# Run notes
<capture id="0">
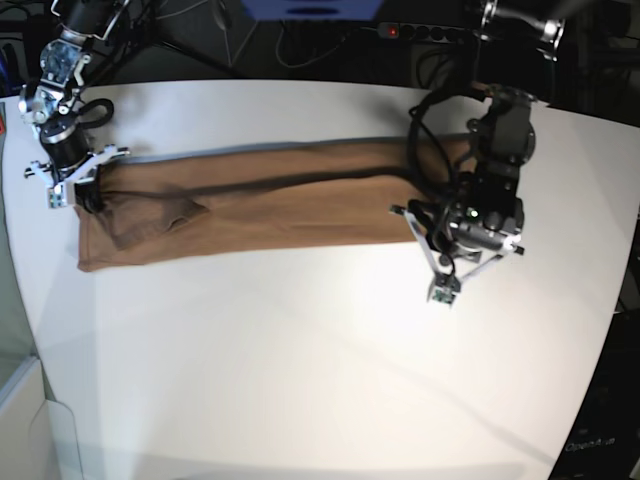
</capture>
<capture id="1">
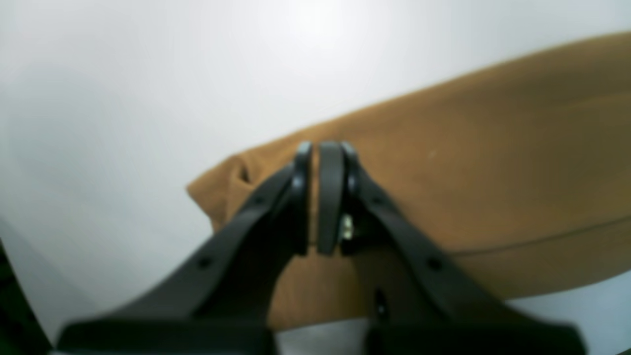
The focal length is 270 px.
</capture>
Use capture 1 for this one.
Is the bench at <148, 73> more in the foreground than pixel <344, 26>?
Nope.

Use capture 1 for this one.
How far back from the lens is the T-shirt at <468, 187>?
Around 6 inches.

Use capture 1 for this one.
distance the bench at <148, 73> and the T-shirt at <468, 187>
Estimated: 9 inches.

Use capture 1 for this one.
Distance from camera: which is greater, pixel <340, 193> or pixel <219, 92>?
The farther one is pixel <219, 92>.

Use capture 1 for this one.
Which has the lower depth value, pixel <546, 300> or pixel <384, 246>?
Pixel <384, 246> sits closer.

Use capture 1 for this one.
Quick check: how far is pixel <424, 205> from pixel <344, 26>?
Roughly 4 inches.

